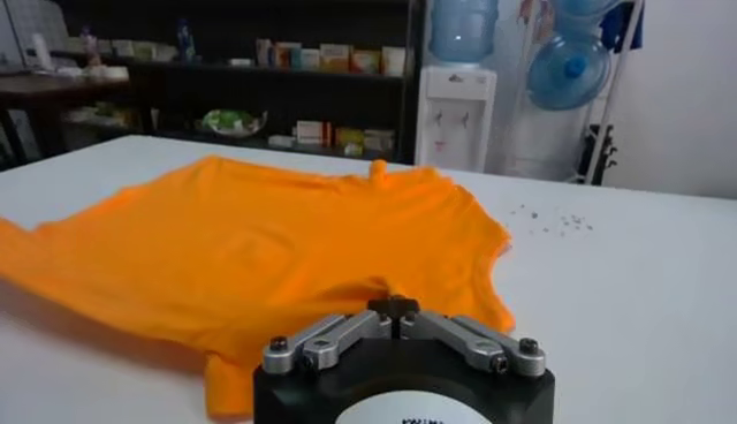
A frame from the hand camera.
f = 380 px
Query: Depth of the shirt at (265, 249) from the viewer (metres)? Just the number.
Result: 0.436
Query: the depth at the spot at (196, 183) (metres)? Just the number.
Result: 0.605
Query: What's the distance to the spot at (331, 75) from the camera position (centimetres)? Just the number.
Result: 172.6
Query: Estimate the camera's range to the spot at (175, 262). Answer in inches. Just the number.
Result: 16.1
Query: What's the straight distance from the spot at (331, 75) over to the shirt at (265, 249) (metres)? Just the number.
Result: 1.458
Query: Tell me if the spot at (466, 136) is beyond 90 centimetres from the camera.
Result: yes
